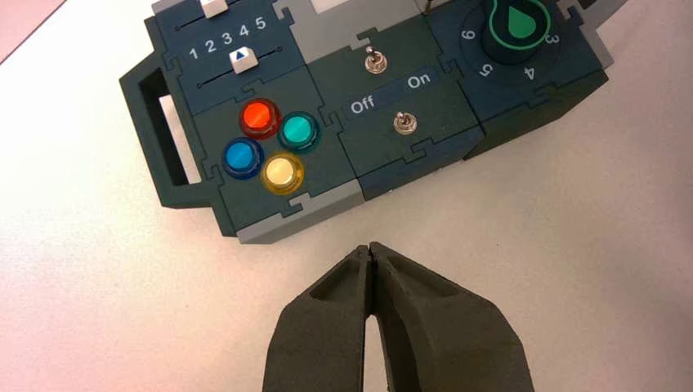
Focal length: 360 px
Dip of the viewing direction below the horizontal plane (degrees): 81°
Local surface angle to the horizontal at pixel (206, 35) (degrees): 1°
